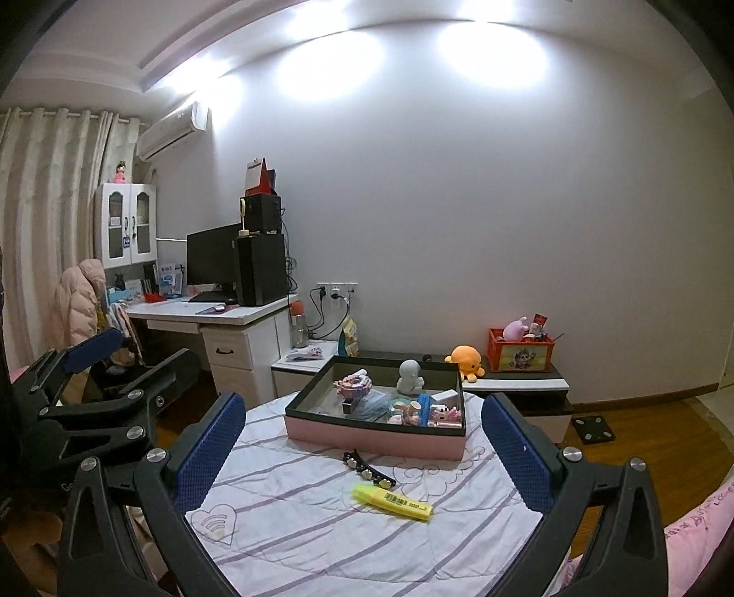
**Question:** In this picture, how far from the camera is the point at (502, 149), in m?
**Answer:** 1.181 metres

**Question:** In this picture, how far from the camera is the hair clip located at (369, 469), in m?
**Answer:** 0.351 metres

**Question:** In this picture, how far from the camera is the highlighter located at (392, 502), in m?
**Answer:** 0.284 metres

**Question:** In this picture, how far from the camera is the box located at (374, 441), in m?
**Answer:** 0.388 metres

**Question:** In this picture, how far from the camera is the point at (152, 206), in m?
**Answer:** 1.865 metres

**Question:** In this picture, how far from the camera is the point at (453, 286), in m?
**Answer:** 1.436 metres

